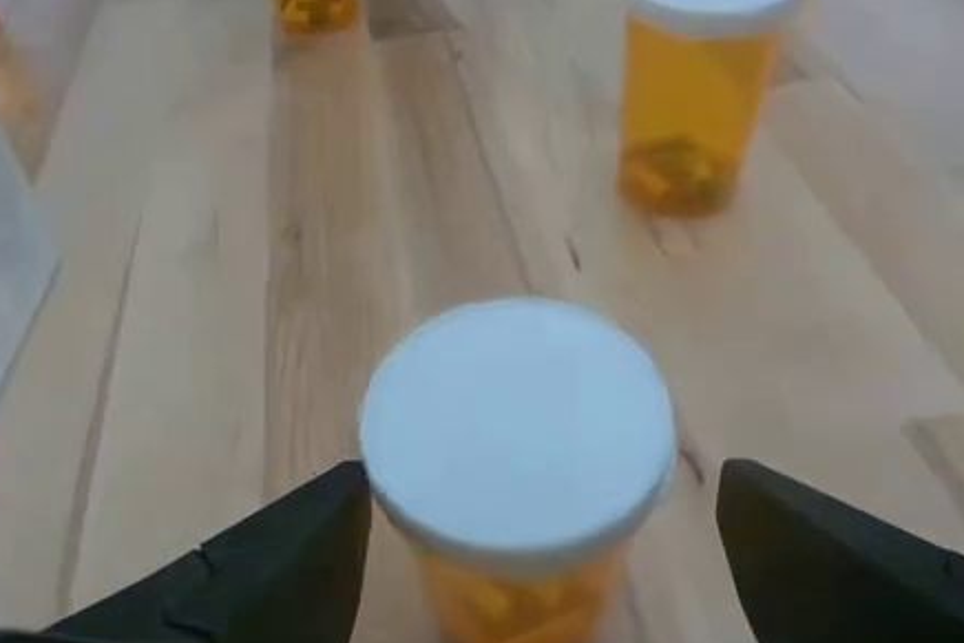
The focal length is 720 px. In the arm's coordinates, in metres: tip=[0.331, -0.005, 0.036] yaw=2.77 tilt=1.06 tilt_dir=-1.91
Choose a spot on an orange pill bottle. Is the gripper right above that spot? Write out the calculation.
Orange pill bottle: at (708, 7)
Where the gripper would land: (548, 489)
Offset right in the picture: about 0.046 m
Offset up in the picture: about 0.124 m
Picture right, in the arm's axes = (cos(yaw), sin(yaw)) = (cos(2.77), sin(2.77)) = (-0.932, 0.363)
Picture up, in the arm's axes = (-sin(yaw), cos(yaw)) = (-0.363, -0.932)
Move = offset right * picture right + offset up * picture up = 0.046 * (-0.932, 0.363) + 0.124 * (-0.363, -0.932) = (-0.088, -0.099) m
Goal = tip + move = (0.331, -0.005) + (-0.088, -0.099) = (0.243, -0.104) m
Length of the move = sqrt((-0.088)^2 + (-0.099)^2) = 0.132 m
Lined up (within 0.02 m)? 0.132 >= 0.02, so no
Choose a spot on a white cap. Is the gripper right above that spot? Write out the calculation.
White cap: at (516, 429)
Where the gripper would land: (548, 489)
Offset right in the picture: about -0.005 m
Offset up in the picture: about 0.002 m
Picture right, in the arm's axes = (cos(yaw), sin(yaw)) = (cos(2.77), sin(2.77)) = (-0.932, 0.363)
Picture up, in the arm's axes = (-sin(yaw), cos(yaw)) = (-0.363, -0.932)
Move = offset right * picture right + offset up * picture up = -0.005 * (-0.932, 0.363) + 0.002 * (-0.363, -0.932) = (0.004, -0.004) m
Goal = tip + move = (0.331, -0.005) + (0.004, -0.004) = (0.335, -0.009) m
Length of the move = sqrt(0.004^2 + (-0.004)^2) = 0.006 m
Lined up (within 0.02 m)? 0.006 < 0.02, so yes
